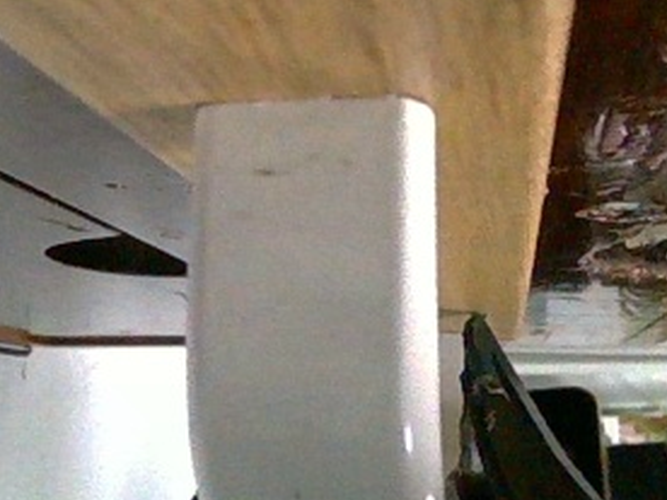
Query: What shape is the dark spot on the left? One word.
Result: Oval
Query: What's the camera depth reading for point (x=486, y=339)?
Result: 10.7 centimeters
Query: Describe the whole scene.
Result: A smooth white object with rounded edges fills the middle of the view, in front of a light wood-look board. A pale surface with a dark spot is on the left, and dark objects are at the lower right. Something dark and shiny, with a crinkled look, is at the upper right.
Query: Checking: how far is point (x=351, y=394) from my camera right now?
Result: 6.1 centimeters
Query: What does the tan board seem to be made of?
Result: It seems to be made of wood.
Query: What's the camera depth reading for the spot @ (x=293, y=30)?
Result: 5.1 centimeters
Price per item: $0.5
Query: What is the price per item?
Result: $0.5 per item
Query: Distance, point (x=221, y=341) to the spot @ (x=293, y=30)?
Result: 2.1 centimeters
